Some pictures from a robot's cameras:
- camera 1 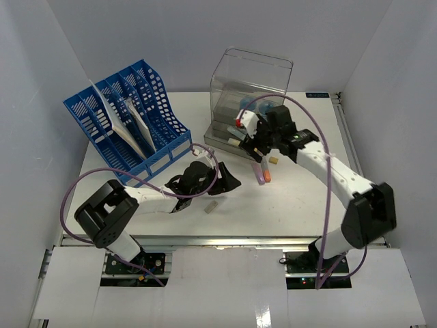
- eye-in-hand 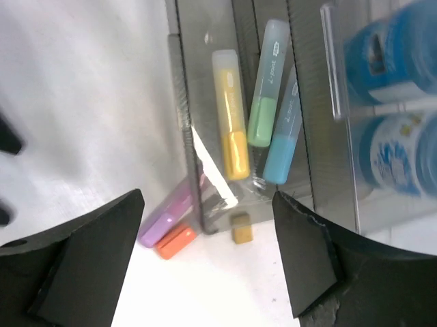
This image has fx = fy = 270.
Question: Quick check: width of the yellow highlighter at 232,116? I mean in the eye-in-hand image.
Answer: 0.9 inches

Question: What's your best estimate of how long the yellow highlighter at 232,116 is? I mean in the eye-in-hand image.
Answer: 4.7 inches

